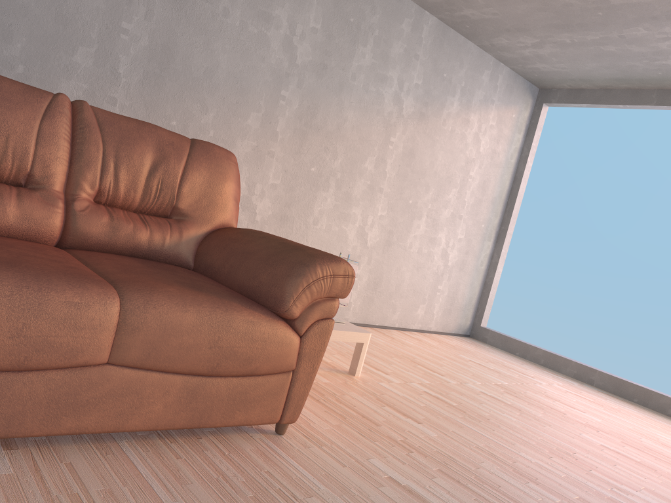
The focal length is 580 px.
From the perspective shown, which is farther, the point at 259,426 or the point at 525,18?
the point at 525,18

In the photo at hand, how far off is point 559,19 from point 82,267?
356 centimetres

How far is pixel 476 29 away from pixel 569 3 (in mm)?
922

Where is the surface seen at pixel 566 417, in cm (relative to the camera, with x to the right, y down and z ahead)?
(136, 98, 342)

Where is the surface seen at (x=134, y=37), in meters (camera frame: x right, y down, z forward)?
(-1.07, -1.14, 3.09)

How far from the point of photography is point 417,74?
14.7 ft

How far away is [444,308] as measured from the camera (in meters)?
5.32

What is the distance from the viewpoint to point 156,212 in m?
2.31

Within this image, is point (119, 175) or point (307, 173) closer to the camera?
point (119, 175)

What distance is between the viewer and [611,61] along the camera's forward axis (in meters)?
4.42

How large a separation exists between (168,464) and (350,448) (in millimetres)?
701

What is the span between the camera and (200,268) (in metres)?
2.31

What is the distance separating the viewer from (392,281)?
479 cm

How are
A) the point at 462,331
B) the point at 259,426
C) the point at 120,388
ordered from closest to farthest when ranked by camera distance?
the point at 120,388 < the point at 259,426 < the point at 462,331

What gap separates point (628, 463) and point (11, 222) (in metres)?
2.86

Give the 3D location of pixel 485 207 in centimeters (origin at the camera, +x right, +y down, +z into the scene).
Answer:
(139, -40, 539)

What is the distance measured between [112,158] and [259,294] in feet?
2.51

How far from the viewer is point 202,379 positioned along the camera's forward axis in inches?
69.0

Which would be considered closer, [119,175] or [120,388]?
[120,388]

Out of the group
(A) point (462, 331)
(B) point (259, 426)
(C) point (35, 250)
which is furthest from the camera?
(A) point (462, 331)

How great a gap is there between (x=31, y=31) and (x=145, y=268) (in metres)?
1.62

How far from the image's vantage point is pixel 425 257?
197 inches

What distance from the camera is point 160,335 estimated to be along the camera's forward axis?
1.61 metres
